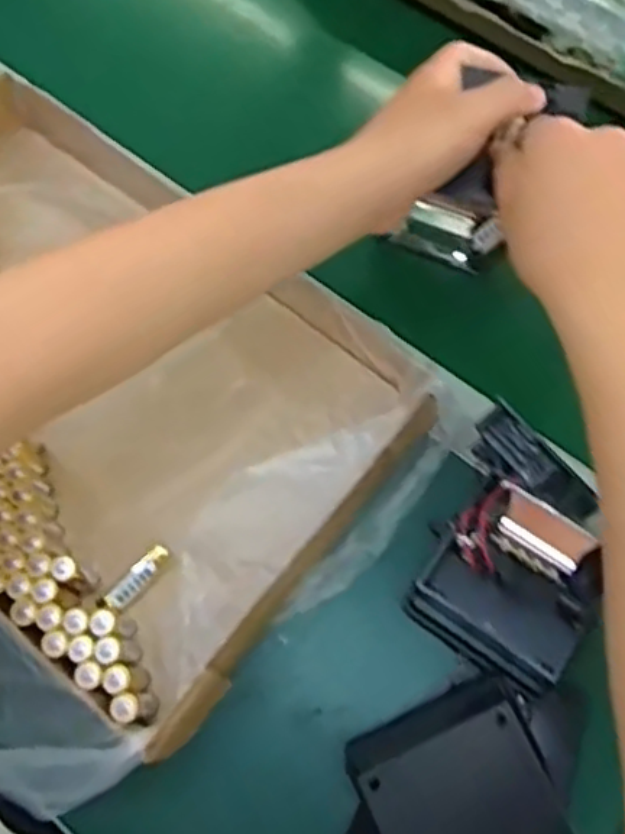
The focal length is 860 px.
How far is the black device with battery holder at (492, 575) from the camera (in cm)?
47.7
